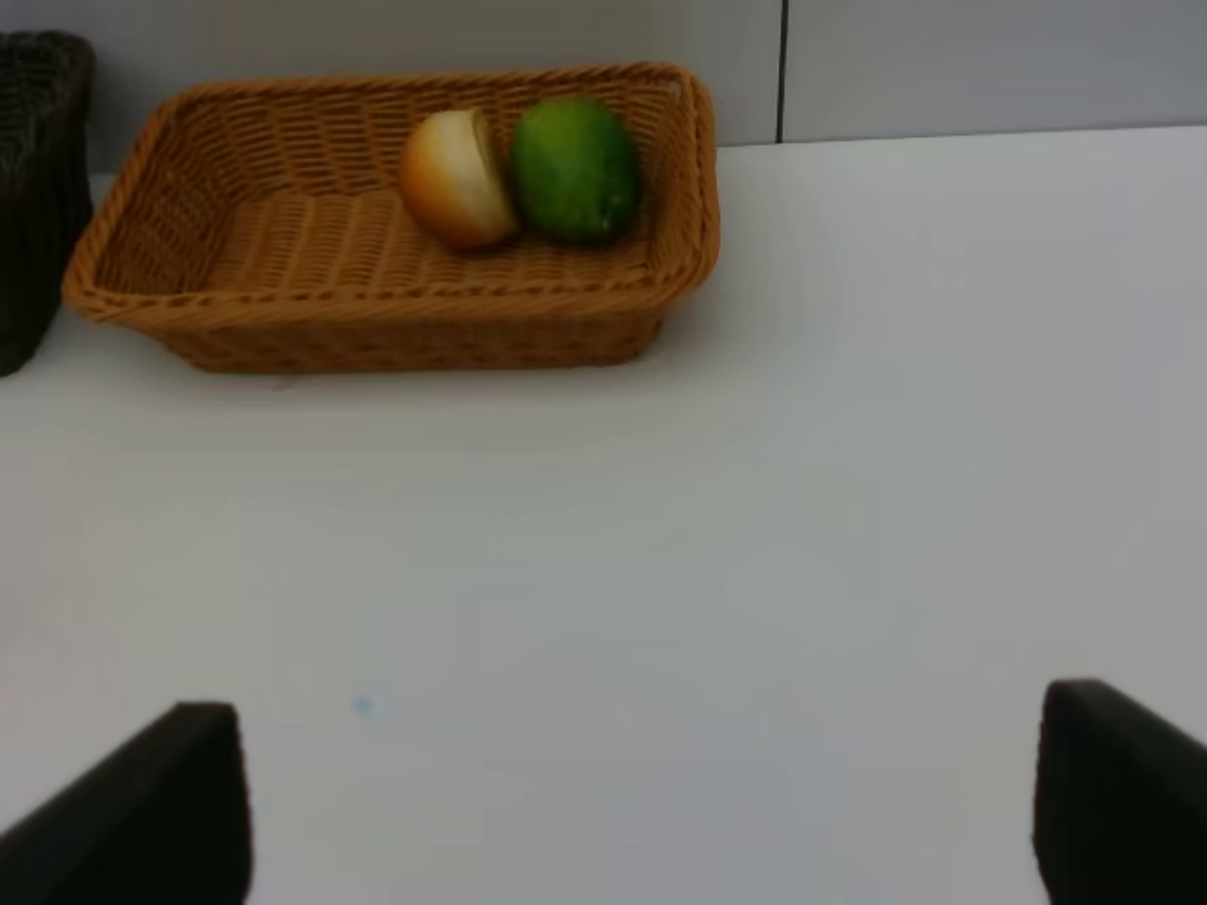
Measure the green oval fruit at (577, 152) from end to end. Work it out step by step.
Real size ≈ 6.8 cm
Edge pixels: (577, 98), (577, 240)
Apparent size = 240 − 98 = 142 px
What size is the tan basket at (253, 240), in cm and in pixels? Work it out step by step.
Real size ≈ 29.1 cm
Edge pixels: (83, 238), (718, 209)
Apparent size = √((718 − 83)² + (238 − 209)²) = 636 px
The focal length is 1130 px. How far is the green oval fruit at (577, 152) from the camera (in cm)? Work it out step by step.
Depth = focal length × real size / apparent size = 1130 × 6.8 / 142 = 54.1 cm
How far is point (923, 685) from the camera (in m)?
0.41
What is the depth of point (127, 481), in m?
0.52
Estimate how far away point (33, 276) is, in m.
0.56
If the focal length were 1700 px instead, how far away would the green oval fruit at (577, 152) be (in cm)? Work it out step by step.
Depth = focal length × real size / apparent size = 1700 × 6.8 / 142 = 81.4 cm
